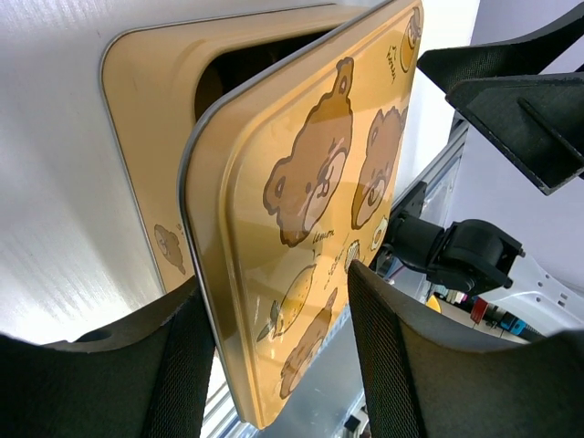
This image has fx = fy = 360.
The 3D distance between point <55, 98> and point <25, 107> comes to 1 cm.
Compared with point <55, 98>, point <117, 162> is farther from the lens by 3 cm.
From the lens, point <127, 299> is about 19 cm away.
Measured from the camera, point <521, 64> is 26 cm away.
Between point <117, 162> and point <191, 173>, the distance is 9 cm.
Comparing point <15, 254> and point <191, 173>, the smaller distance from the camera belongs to point <191, 173>.
